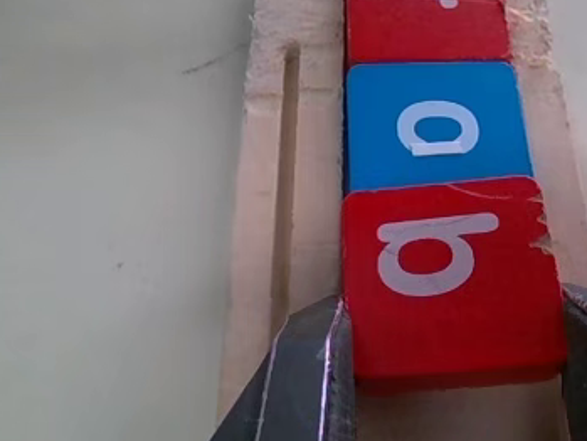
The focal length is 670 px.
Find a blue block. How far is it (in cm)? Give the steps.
Location: (429, 123)
Endpoints: (347, 128), (522, 115)
Apparent span = sqrt((522 - 347)^2 + (128 - 115)^2) = 175 px
True span ≈ 2.9 cm
Distance from the camera = focal length * true span / apparent span = 670 * 2.9 / 175 = 11.1 cm
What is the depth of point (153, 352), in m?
0.106
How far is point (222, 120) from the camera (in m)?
0.126
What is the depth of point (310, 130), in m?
0.123
